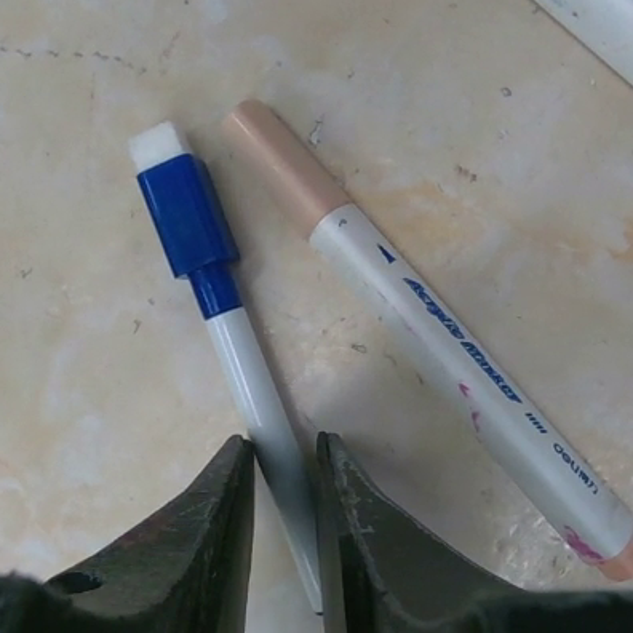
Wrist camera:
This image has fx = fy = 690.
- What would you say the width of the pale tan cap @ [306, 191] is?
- Around 1.1cm
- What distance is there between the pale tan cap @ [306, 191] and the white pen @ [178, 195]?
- Around 2.7cm
